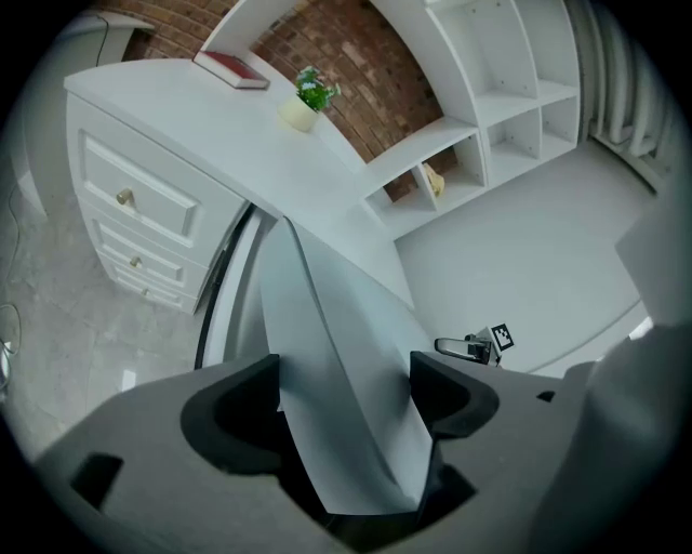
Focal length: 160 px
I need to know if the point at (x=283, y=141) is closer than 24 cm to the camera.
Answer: No.
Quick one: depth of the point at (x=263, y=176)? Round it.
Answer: About 22 cm from the camera.
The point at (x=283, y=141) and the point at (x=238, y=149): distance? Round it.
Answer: Around 17 cm, point to point.
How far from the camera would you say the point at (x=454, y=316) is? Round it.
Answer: The depth is 75 cm.
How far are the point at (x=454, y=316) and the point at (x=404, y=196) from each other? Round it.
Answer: ~70 cm
